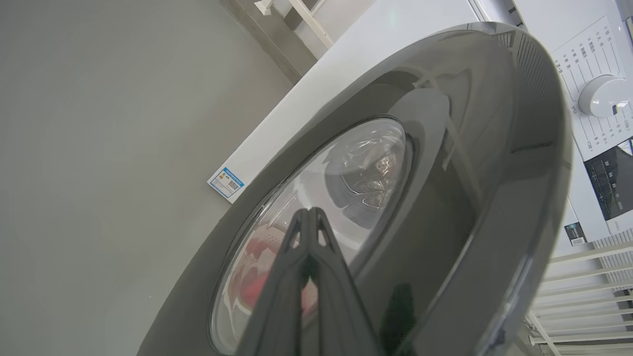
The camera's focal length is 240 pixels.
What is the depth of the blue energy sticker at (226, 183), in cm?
65.3
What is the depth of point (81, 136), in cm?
49.9
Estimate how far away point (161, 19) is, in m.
0.715
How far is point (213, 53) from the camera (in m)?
0.801
